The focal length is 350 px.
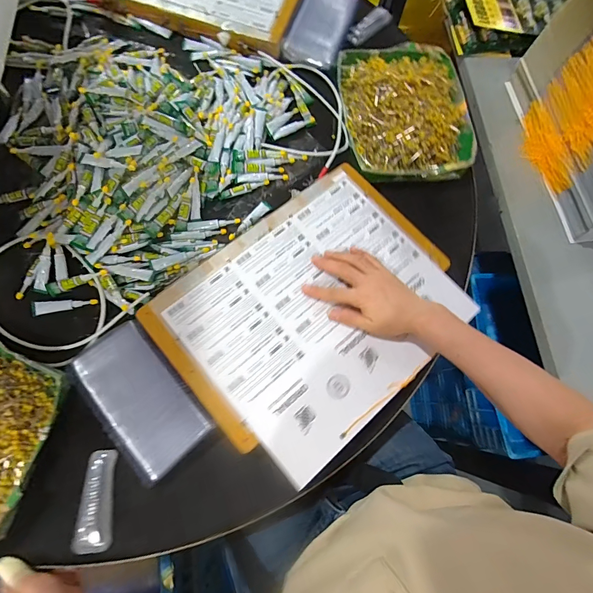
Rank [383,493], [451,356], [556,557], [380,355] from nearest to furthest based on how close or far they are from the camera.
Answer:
[556,557] → [383,493] → [451,356] → [380,355]

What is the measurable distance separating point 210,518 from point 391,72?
2.589ft

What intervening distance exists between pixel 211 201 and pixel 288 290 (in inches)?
8.07

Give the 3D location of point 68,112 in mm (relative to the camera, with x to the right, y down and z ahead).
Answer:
(-376, -303, 572)

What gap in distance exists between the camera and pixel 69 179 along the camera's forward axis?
52.6 centimetres

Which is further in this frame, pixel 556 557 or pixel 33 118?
pixel 33 118

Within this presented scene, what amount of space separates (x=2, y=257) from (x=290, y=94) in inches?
21.40

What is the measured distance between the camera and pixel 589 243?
1.001m

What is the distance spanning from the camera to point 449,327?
42.7 centimetres

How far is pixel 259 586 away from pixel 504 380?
420 mm

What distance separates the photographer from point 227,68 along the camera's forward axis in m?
0.647

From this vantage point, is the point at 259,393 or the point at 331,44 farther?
the point at 331,44

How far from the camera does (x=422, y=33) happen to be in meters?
1.234

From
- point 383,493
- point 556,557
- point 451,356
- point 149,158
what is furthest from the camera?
point 149,158

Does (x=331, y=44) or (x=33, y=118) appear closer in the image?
(x=33, y=118)

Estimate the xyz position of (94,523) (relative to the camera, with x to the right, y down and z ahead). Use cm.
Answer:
(-23.9, 26.8, 41.0)

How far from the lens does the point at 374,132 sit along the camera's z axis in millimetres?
609

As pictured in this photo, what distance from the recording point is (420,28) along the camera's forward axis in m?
1.210

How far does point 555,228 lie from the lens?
633mm

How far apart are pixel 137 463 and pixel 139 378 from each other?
101mm

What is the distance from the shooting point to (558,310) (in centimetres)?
58.8

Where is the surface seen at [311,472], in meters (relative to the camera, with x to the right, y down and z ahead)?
(0.018, 0.210, 0.415)

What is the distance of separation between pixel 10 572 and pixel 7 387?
0.684ft
